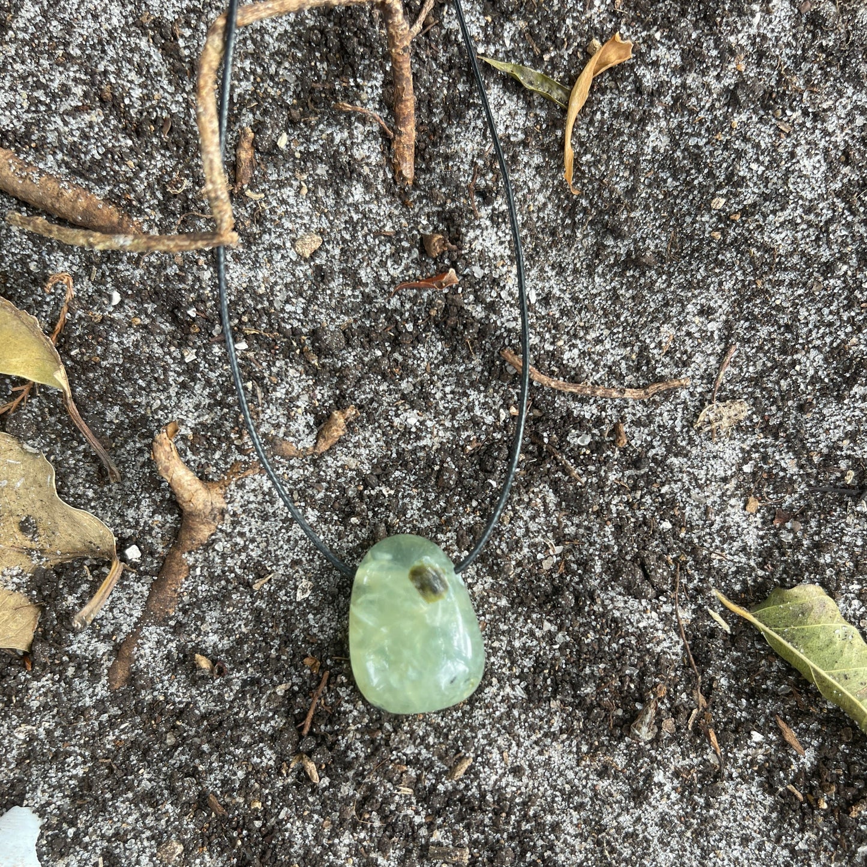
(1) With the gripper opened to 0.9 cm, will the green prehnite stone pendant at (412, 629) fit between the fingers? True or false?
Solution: False.
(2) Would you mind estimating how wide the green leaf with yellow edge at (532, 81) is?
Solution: 0.3 cm.
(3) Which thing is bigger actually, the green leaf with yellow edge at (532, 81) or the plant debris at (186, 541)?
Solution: The plant debris.
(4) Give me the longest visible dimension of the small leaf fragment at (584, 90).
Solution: 2.6 cm.
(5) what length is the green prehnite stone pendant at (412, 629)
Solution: 2.9 cm.
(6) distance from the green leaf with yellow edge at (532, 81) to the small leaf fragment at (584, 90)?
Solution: 0.9 cm.
